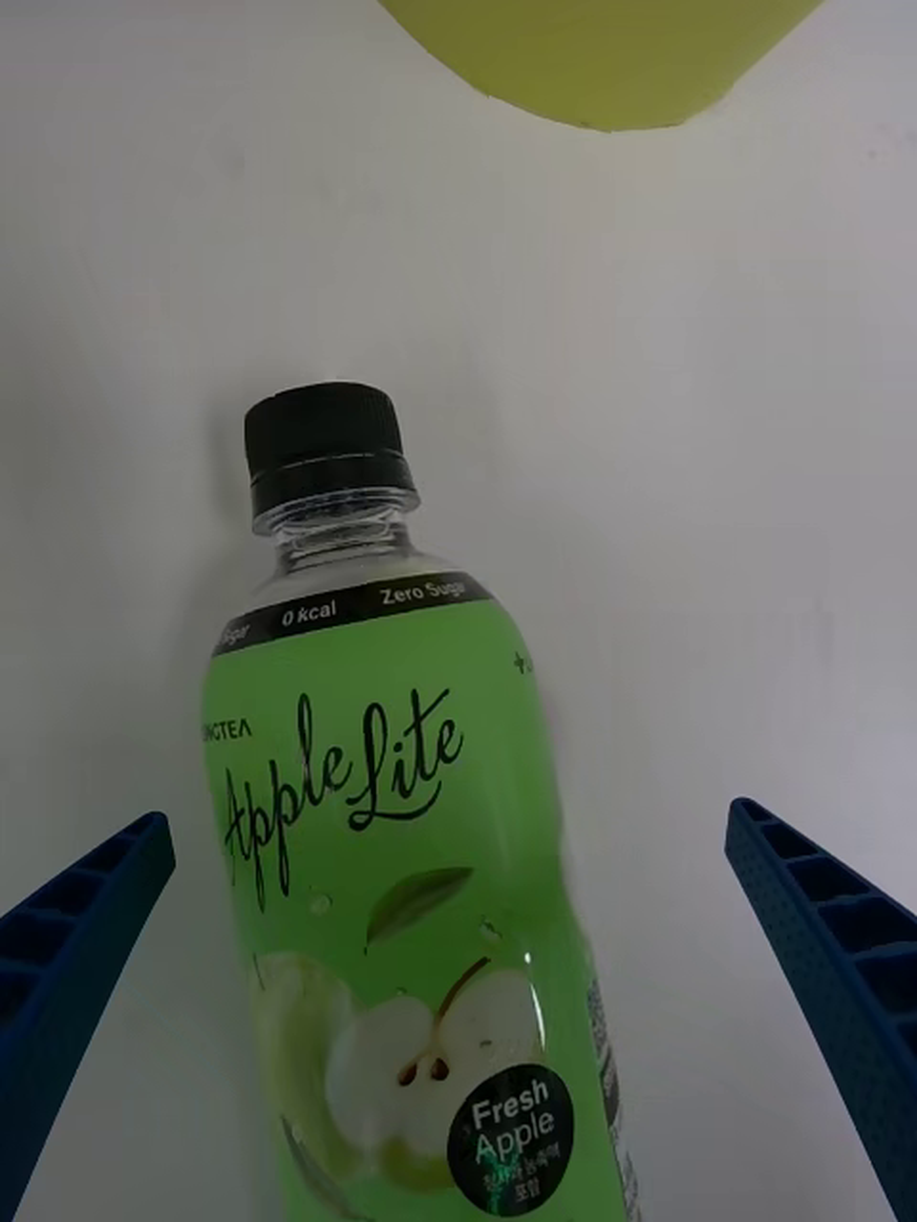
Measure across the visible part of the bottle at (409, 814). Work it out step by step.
Physical size ≈ 5.8 cm
Edge pixels: (222, 849), (557, 788)
Size in pixels = sqrt((557 - 222)^2 + (849 - 788)^2) = 341 px
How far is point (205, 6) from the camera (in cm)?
18.3
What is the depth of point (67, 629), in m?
0.156
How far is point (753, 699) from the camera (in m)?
0.208
